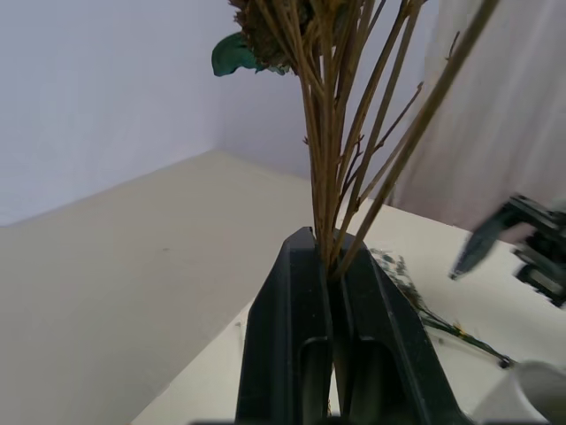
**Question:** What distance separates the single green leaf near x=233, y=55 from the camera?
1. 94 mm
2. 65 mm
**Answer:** 1. 94 mm

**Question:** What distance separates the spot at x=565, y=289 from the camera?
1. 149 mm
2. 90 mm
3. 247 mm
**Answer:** 3. 247 mm

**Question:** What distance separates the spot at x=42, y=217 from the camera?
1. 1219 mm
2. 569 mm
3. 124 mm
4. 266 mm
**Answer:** 2. 569 mm

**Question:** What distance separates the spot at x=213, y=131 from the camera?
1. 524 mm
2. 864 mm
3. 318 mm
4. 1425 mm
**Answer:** 2. 864 mm

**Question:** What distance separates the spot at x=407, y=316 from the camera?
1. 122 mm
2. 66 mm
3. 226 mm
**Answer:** 2. 66 mm

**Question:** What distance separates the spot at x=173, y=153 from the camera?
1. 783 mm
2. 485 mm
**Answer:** 1. 783 mm

